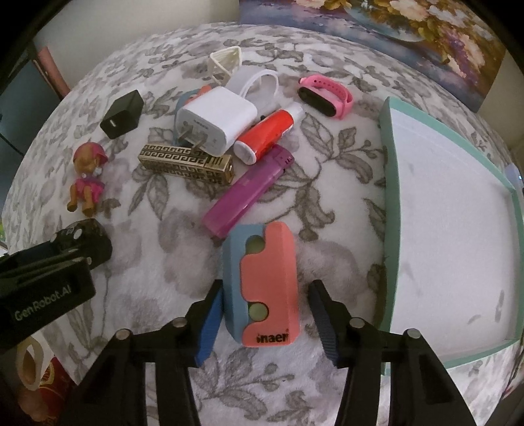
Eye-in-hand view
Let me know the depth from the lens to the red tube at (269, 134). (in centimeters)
13.2 cm
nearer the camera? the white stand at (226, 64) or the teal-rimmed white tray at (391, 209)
the teal-rimmed white tray
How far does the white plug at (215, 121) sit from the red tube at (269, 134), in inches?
1.6 in
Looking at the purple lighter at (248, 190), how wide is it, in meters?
0.020 m
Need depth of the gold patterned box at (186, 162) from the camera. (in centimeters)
12.9 cm
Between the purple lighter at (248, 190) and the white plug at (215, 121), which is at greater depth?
the purple lighter
